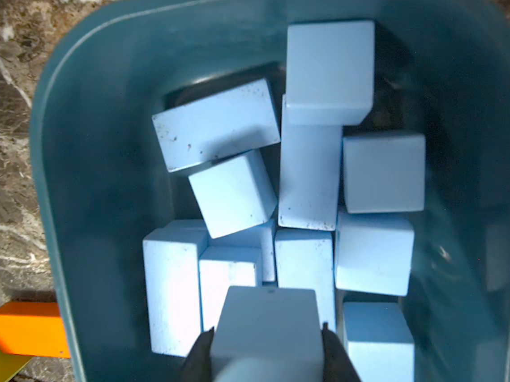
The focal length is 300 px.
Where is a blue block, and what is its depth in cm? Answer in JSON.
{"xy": [383, 159], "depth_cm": 12.3}
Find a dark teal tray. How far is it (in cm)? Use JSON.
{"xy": [169, 39], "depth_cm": 11.2}
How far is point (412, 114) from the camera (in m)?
0.141
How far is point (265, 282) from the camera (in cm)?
16.1
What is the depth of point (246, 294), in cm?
10.1
